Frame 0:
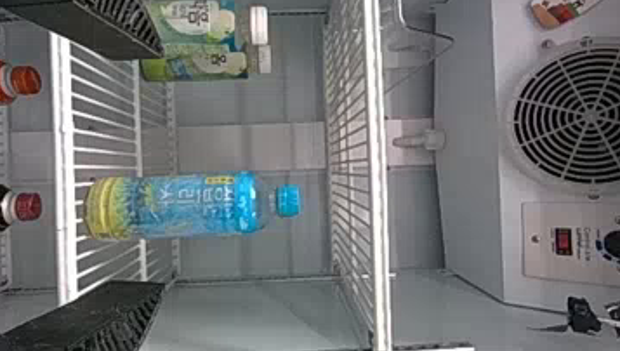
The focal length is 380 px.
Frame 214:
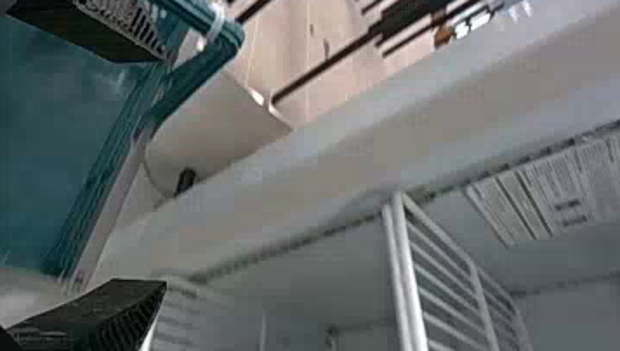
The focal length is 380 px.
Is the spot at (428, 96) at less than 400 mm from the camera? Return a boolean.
True
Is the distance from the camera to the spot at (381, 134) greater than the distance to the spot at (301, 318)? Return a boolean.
False
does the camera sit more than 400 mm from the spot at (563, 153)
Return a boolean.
False
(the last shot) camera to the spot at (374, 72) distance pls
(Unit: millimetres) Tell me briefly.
Around 2426 mm.
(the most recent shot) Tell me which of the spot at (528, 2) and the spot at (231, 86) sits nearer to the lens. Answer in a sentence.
It looks like the spot at (528, 2) is nearer.
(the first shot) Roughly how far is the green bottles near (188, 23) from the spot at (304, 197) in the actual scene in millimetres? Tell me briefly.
Roughly 394 mm in a straight line.
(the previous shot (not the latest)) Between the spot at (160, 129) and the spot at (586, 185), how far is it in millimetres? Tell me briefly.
Straight line: 615 mm.
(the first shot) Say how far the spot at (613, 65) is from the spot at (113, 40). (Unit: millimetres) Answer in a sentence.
My estimate is 509 mm.
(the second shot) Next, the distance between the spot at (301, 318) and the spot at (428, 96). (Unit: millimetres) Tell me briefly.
approx 448 mm
